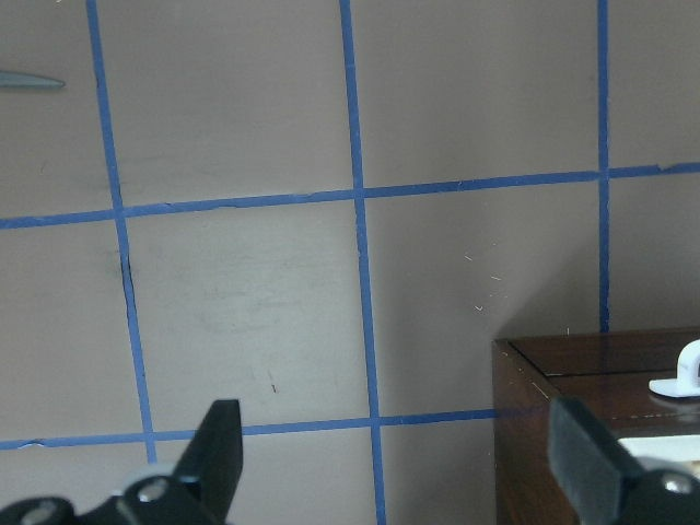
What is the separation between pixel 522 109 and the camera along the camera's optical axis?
1.620 feet

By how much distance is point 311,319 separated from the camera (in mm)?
517

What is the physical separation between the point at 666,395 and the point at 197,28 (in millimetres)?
522

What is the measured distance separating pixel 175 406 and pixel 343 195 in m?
0.281

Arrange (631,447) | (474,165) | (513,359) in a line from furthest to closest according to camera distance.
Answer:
(474,165)
(513,359)
(631,447)

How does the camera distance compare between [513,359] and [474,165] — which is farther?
[474,165]

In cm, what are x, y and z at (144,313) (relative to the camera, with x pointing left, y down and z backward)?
(21.6, 5.4, -52.0)

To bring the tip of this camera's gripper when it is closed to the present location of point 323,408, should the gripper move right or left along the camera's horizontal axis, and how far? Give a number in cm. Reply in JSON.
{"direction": "left", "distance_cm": 4.4}

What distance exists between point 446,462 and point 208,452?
46.0cm

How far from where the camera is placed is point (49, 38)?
50.2cm

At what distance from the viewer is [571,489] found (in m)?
0.132

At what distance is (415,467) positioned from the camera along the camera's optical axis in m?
0.526

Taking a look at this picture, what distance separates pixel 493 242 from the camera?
1.660 feet

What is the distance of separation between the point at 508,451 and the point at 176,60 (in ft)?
1.636

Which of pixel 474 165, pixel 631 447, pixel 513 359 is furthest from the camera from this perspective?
pixel 474 165

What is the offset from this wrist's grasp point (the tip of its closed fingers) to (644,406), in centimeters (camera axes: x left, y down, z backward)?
(-19.5, 4.5, -19.9)

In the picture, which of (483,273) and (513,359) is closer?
(513,359)

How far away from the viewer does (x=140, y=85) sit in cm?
50.4

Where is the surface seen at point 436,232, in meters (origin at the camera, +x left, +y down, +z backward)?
(-0.082, -0.029, -0.506)

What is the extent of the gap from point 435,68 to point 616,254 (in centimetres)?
25.7

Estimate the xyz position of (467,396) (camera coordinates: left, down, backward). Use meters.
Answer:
(-0.116, 0.139, -0.519)

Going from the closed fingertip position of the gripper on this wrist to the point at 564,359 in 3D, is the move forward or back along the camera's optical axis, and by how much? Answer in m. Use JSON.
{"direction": "forward", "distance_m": 0.293}

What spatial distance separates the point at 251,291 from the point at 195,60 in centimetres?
23.6

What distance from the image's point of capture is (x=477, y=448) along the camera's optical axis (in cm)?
52.4

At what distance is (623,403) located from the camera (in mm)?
365

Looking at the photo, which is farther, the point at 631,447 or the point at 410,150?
the point at 410,150

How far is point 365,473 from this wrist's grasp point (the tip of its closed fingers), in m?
0.402
